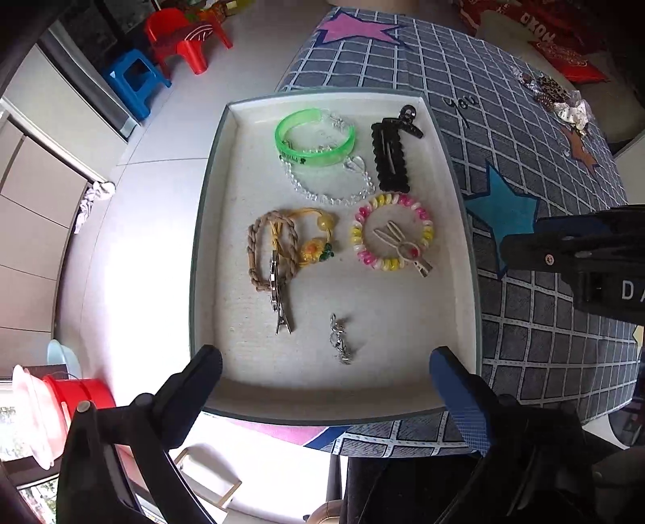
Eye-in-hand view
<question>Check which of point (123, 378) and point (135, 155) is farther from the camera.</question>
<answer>point (135, 155)</answer>
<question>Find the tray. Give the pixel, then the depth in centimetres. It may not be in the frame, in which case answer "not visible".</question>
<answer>(210, 226), 18.9 cm</answer>
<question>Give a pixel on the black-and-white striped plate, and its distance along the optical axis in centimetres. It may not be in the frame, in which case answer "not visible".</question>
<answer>not visible</answer>
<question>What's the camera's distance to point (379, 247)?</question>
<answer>19.3 cm</answer>
